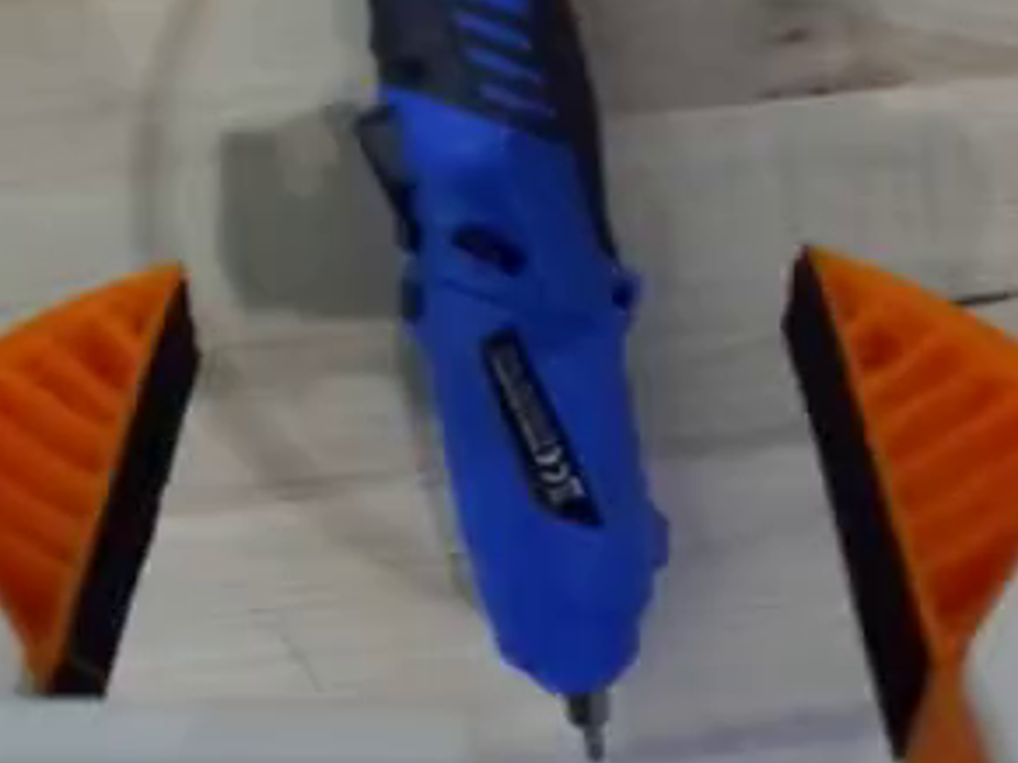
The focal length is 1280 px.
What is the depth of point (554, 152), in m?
0.287
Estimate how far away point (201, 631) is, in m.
0.343
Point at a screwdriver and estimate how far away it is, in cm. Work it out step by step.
Pixel: (498, 295)
Edge pixels: (408, 322), (630, 271)
Apparent size = √((630 - 408)² + (322 - 271)²) = 228 px
Physical size ≈ 5.3 cm
Distance from the camera = focal length · physical size / apparent size = 1280 · 5.3 / 228 = 29.8 cm
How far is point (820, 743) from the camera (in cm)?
35.5
